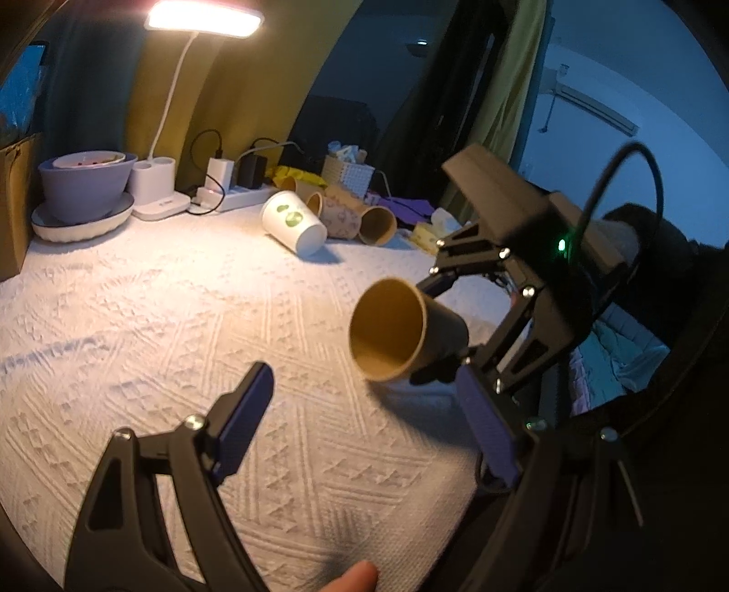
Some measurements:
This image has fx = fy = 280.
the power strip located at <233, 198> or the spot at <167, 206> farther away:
the power strip located at <233, 198>
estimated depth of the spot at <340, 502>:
5 inches
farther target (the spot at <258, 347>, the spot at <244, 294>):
the spot at <244, 294>
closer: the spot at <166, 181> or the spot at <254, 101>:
the spot at <166, 181>
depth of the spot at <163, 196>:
14 inches
